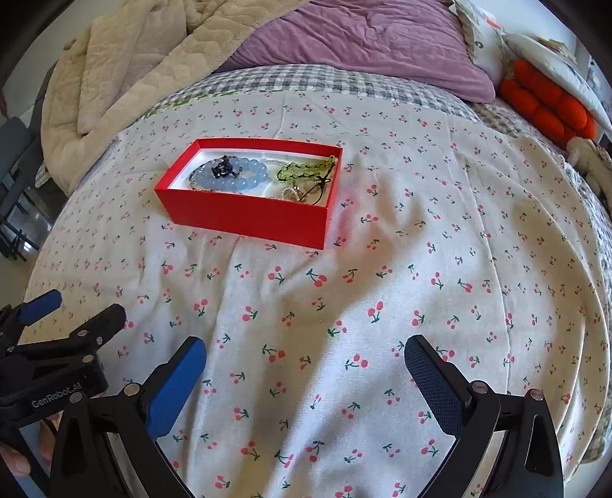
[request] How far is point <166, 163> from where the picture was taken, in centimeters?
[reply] 29.7 cm or so.
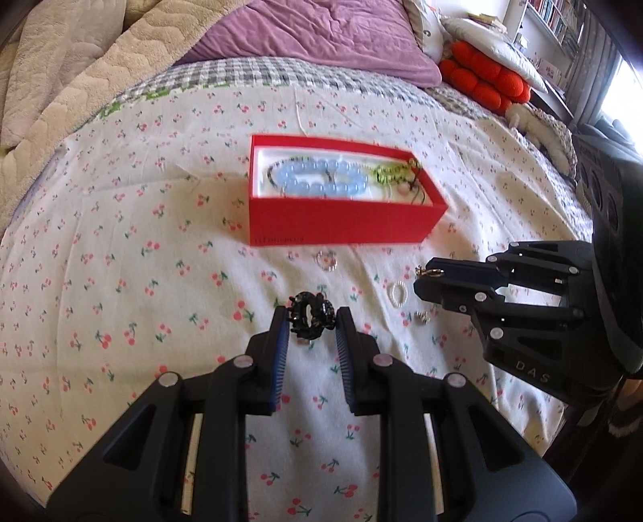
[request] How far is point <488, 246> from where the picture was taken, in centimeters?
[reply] 25.8 cm or so.
